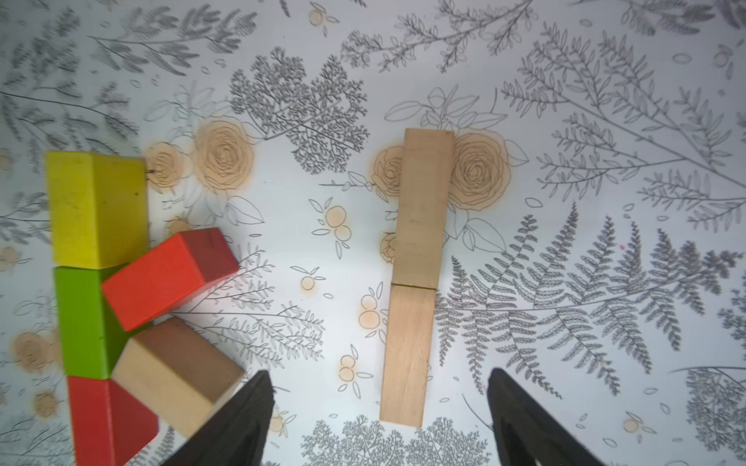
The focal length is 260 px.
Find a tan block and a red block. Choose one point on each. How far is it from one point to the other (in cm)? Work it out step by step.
Tan block: at (413, 301), depth ≈ 14.0 cm
Red block: at (192, 259), depth ≈ 13.6 cm
Difference in the image plane ≈ 11.8 cm
Depth difference = 14.0 − 13.6 = 0.4 cm
Straight-line distance = √(difference in the image plane² + depth difference²) = √(11.8² + 0.4²) = 11.8 cm
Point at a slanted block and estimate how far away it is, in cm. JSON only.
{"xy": [94, 183], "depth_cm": 13.9}
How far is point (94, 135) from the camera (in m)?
0.168
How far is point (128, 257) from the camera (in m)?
0.158
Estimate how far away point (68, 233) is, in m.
0.142
